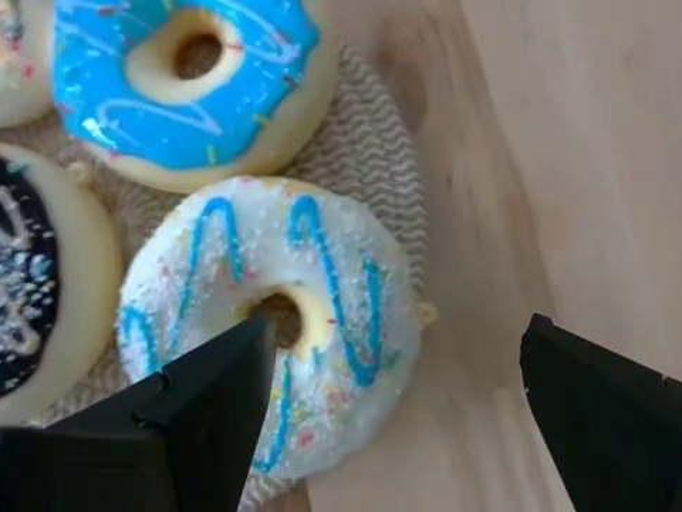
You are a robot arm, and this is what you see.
fingertip-to-blue donut at (188, 135) displacement ... 5.7 cm left, 4.5 cm up, 2.9 cm forward
finger alignment to the small white donut at (264, 236) ... 3.6 cm left, 2.1 cm up
the small white donut at (264, 236) depth along approach from the fingertips ... 1.6 cm
